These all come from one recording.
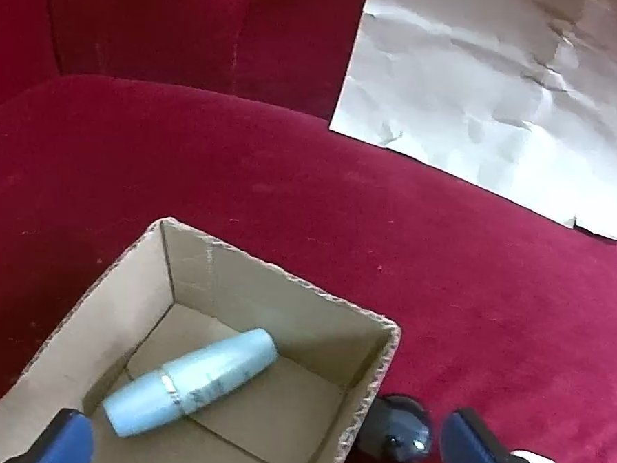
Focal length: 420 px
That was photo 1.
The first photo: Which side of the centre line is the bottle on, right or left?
left
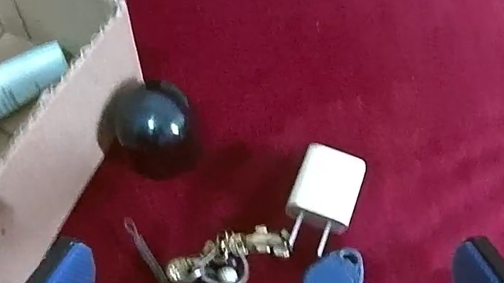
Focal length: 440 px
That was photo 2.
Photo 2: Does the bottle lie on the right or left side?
left
